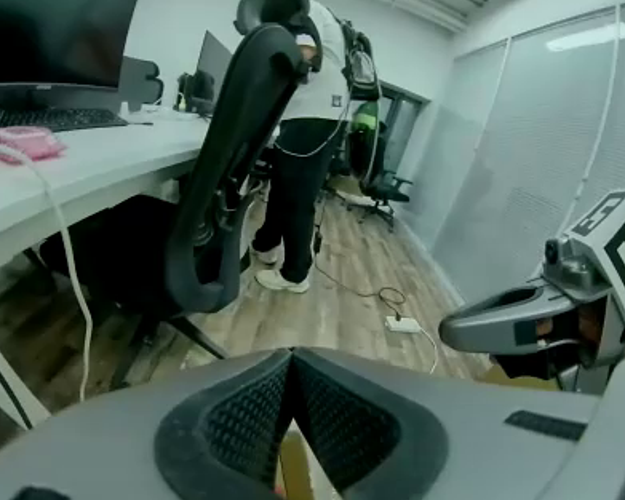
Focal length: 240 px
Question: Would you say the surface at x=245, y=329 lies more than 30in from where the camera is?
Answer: yep

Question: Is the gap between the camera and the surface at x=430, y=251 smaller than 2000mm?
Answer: nope

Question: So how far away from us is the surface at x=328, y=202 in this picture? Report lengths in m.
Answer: I'd say 3.117m.

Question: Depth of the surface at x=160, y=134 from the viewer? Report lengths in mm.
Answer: Depth: 540mm.

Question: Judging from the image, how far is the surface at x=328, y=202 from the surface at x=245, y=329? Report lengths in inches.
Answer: It comes to 93.0in.

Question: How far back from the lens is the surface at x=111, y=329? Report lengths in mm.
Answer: Looks like 748mm.

